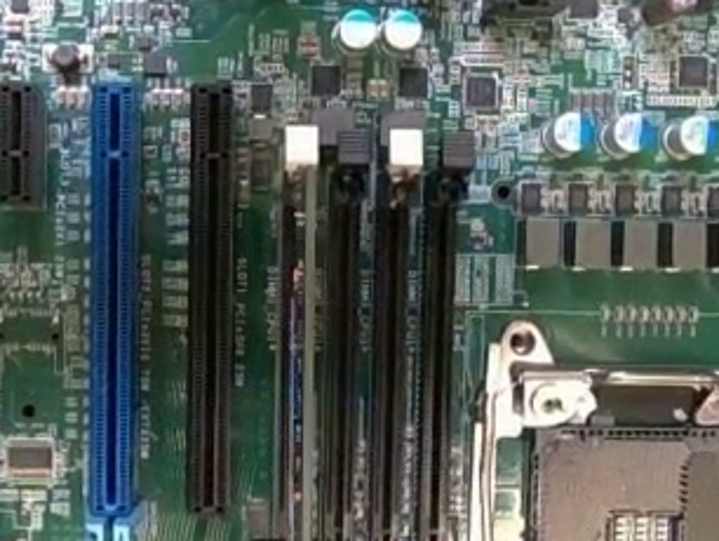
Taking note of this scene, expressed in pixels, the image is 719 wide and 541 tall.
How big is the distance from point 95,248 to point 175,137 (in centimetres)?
3.0

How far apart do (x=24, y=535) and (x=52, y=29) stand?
0.111 meters

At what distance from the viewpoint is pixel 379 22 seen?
20.3cm

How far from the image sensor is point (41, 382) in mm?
194

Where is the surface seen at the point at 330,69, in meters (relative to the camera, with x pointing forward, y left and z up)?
(0.201, 0.007, 0.043)

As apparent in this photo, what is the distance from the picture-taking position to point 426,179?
19.9 centimetres

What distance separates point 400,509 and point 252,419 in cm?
3.7

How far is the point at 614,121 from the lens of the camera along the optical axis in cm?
20.4

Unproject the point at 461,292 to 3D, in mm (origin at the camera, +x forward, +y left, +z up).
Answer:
(206, -22, -5)

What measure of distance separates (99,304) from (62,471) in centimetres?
4.0

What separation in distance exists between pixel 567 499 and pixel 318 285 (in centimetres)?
7.2

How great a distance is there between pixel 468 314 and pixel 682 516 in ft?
0.213

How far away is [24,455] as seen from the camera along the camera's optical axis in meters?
0.194

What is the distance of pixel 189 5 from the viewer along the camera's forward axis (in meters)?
0.198

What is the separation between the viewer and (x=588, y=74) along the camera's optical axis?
0.688 ft

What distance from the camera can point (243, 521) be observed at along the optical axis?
0.656 feet

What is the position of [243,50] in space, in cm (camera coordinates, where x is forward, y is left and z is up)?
(20.0, 2.5, 4.7)

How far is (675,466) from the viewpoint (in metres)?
0.211
